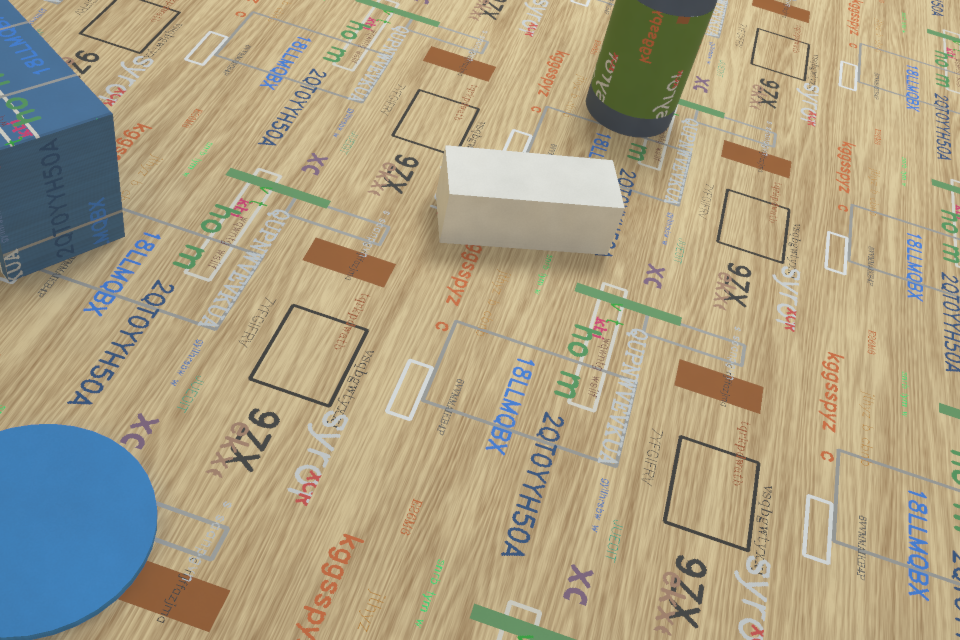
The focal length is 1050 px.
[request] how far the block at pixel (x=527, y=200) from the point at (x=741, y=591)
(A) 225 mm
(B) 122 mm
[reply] (A)
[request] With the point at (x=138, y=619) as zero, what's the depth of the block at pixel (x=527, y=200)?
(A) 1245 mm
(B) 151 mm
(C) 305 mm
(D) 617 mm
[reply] (B)
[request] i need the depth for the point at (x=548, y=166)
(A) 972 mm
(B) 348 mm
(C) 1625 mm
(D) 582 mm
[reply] (D)
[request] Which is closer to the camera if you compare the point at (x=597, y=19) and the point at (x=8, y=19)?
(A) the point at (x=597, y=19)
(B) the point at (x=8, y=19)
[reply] (B)
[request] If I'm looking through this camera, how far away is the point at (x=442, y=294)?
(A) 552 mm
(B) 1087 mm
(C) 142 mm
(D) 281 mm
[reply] (A)
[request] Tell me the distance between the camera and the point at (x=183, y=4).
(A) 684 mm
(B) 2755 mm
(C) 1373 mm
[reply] (A)
